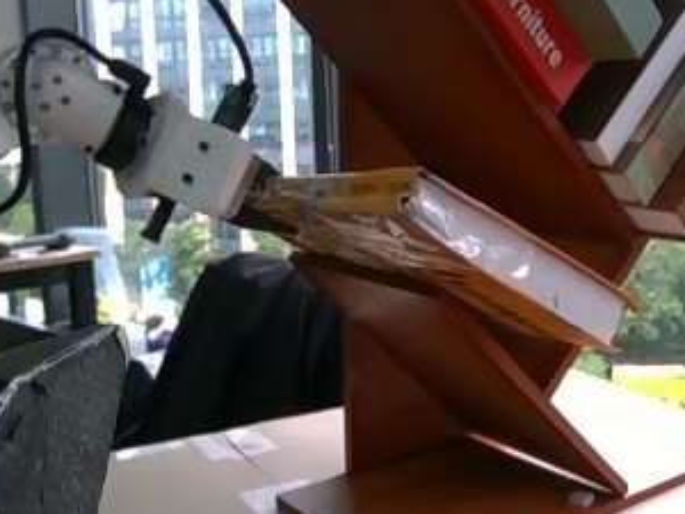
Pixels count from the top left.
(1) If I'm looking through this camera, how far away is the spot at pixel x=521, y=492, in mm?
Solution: Roughly 578 millimeters
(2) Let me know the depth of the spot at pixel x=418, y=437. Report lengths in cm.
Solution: Roughly 64.9 centimeters
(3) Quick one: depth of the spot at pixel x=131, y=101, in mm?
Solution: Roughly 494 millimeters
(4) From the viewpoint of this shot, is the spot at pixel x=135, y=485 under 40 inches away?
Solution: Yes
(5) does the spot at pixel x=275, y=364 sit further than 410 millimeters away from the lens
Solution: Yes
